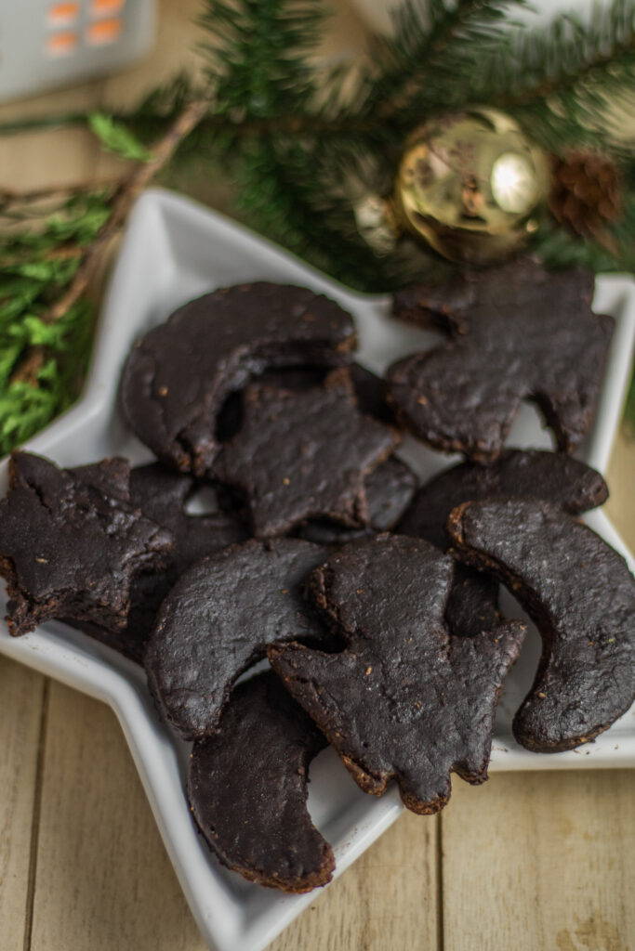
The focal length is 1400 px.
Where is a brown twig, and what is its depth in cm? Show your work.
Position in the image: (111, 231)
Edge pixels: (13, 383), (196, 100)
Apparent size = √((196 - 13)² + (383 - 100)²) = 337 px
Physical size ≈ 9.1 cm
Depth = focal length × physical size / apparent size = 1400 × 9.1 / 337 = 37.8 cm
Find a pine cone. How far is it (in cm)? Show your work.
Position in the image: (586, 193)
Edge pixels: (575, 152), (602, 242)
Apparent size = √((602 - 575)² + (242 - 152)²) = 94 px
Physical size ≈ 2.5 cm
Depth = focal length × physical size / apparent size = 1400 × 2.5 / 94 = 37.2 cm
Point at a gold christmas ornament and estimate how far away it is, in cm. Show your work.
Position in the image: (468, 188)
Edge pixels: (366, 237), (542, 151)
Apparent size = √((542 - 366)² + (237 - 151)²) = 196 px
Physical size ≈ 4.9 cm
Depth = focal length × physical size / apparent size = 1400 × 4.9 / 196 = 35.0 cm
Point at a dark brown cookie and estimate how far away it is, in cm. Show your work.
Position in the image: (399, 672)
Edge pixels: (359, 541), (441, 805)
Apparent size = √((441 - 359)² + (805 - 541)²) = 276 px
Physical size ≈ 6.2 cm
Depth = focal length × physical size / apparent size = 1400 × 6.2 / 276 = 31.4 cm
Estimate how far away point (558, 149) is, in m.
0.388
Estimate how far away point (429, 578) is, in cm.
32.1
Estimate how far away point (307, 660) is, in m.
0.313
